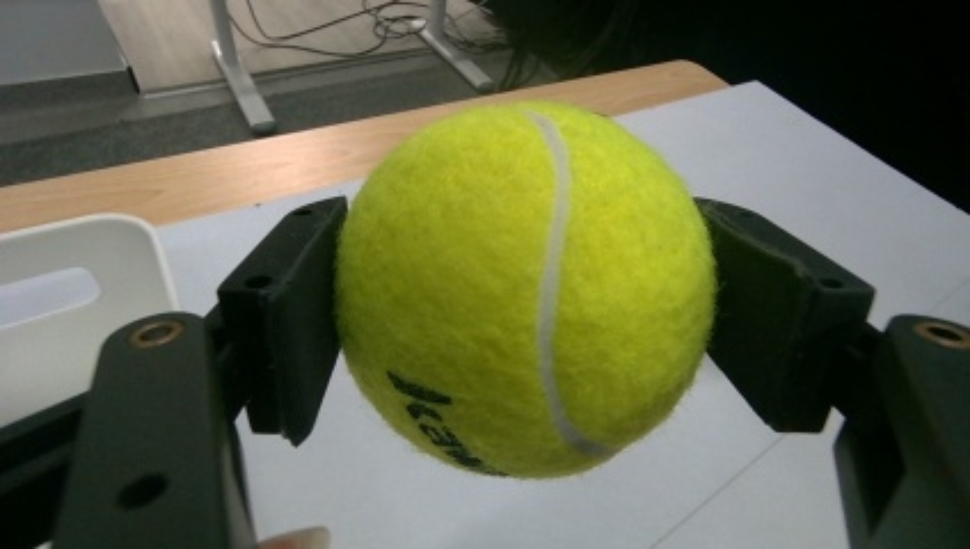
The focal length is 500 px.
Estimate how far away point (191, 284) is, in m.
0.291
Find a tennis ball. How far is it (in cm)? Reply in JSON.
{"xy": [527, 261], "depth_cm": 5.7}
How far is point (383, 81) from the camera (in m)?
1.798
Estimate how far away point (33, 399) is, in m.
0.224
